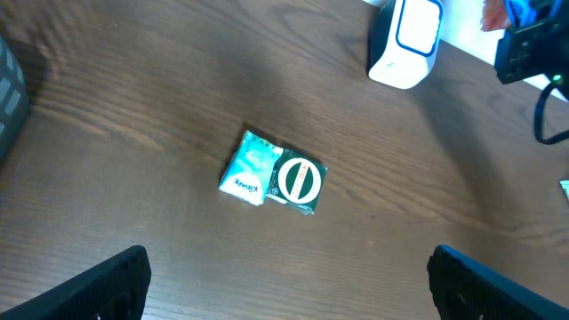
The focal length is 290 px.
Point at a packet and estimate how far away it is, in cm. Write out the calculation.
Pixel: (245, 180)
Edge pixels: (239, 197), (264, 139)
Span in the image = sqrt((264 - 239)^2 + (197 - 139)^2) = 63 px
Physical span: about 7.3 cm
Distance from the camera = focal length * physical span / span in the image = 290 * 7.3 / 63 = 33.6 cm
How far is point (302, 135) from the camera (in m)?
0.400
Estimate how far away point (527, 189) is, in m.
0.542
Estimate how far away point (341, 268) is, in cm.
37.7
